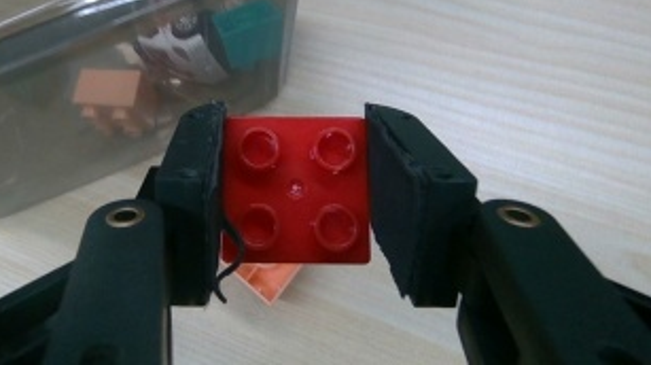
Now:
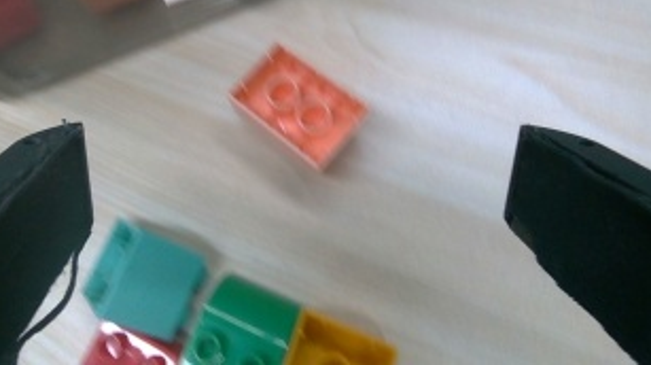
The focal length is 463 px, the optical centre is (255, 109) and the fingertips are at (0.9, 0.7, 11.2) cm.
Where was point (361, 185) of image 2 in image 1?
[311, 308]
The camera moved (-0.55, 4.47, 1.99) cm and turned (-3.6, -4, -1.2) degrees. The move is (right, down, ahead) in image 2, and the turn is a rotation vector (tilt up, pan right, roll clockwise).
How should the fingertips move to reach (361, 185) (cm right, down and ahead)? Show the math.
Match in image 1: (311, 308)
Lens distortion: small
With the camera's turn undone = (311, 308) rotated by (3.6, 4, 1.2) degrees = (338, 278)
Parallax in y = 278 - 185 = 93 px
Pixels from centre = 278 - 109 = 169 px
Depth = (focal length · move down - pixels from centre · move ahead) / parallax = (463 · 4.47 - 169 · 1.99) / 93 = (2069.61 - 336.31) / 93 = 1733.3 / 93 = 18.6 cm
Right of the camera = (x - centre x) · depth / focal length = (361 - 255) · 18.6 / 463 = 4.3 cm
Down from the camera = (y - centre y) · depth / focal length = (185 - 109) · 18.6 / 463 = 3.1 cm
From the fingertips = (right, down, depth) - fingertips = (4.3, 3.1, 18.6) - (0.9, 0.7, 11.2) = (3.4, 2.4, 7.4) cm
Between the fingers? no
